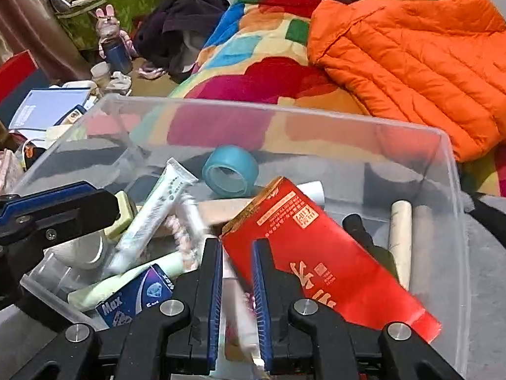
### To line the orange puffer jacket located at [435, 54] up vertically with the teal tape roll located at [231, 170] in the picture, must the orange puffer jacket located at [435, 54] slide to the right?
No.

### If the two were slid sideways, each keeping its distance from the camera, until they overlapped in the picture, which of the white-green tube located at [155, 212] or the orange puffer jacket located at [435, 54] would be partly hidden?
The orange puffer jacket.

### Suppose the picture is mirrored top-to-bottom. Is the orange puffer jacket located at [435, 54] then to the left or right of the red packet located at [317, 266]?
Right.

### Would a hand coming straight in from the left edge of the frame pass the teal tape roll located at [231, 170]'s horizontal position before reaching the white-green tube located at [155, 212]'s?
No.

